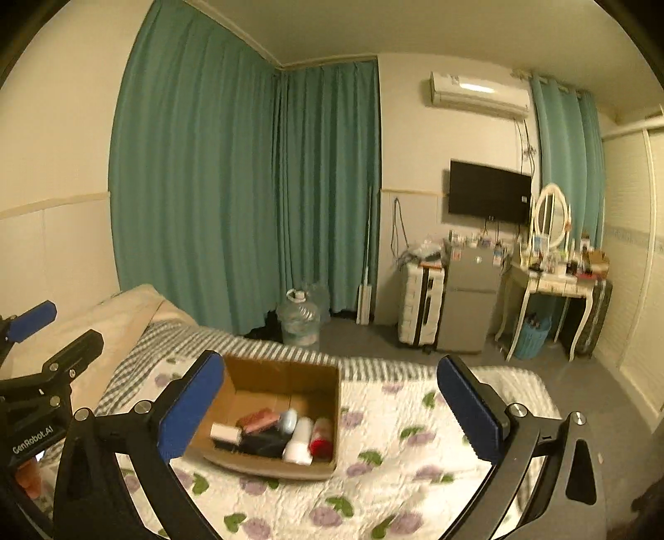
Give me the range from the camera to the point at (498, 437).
Approximately 0.052 m

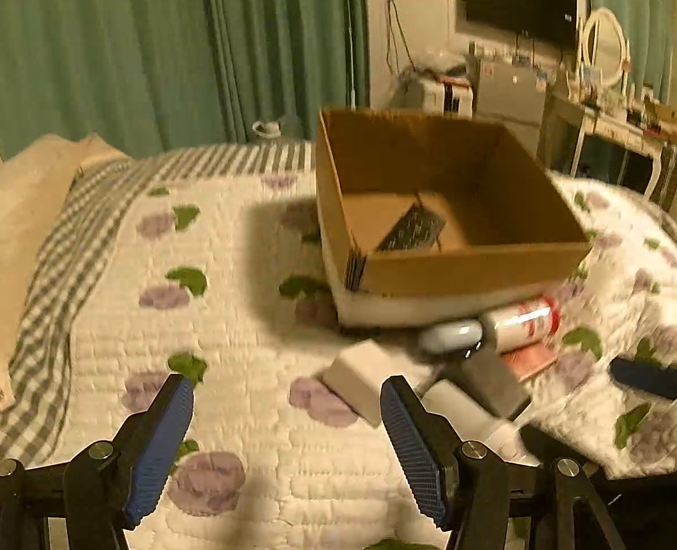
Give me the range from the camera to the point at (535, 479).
Approximately 0.069 m

